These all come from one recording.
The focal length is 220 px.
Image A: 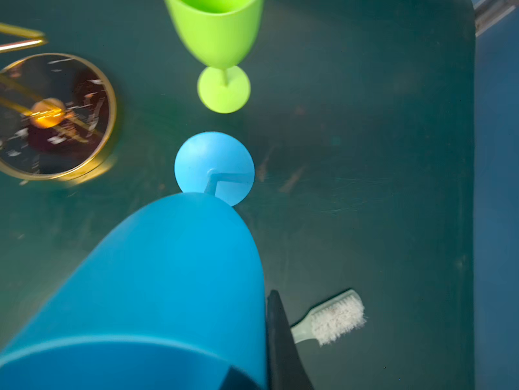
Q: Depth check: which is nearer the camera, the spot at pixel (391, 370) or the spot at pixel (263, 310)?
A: spot at pixel (263, 310)
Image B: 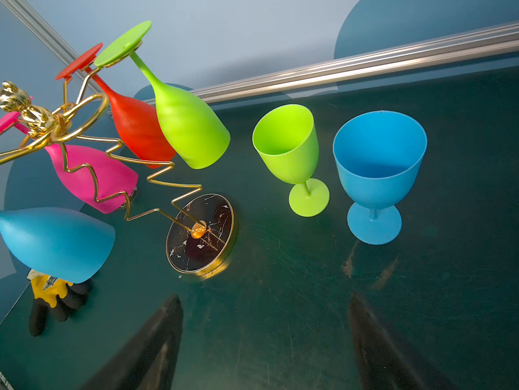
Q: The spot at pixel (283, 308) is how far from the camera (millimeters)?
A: 330
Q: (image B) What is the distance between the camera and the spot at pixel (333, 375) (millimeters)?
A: 276
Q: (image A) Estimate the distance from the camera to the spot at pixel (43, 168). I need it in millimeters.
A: 264
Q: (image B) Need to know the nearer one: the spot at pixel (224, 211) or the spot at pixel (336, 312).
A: spot at pixel (336, 312)
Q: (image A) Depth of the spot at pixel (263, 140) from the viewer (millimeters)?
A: 313
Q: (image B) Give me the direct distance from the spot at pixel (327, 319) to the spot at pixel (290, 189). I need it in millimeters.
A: 207
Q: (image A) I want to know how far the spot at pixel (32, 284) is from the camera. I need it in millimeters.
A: 271
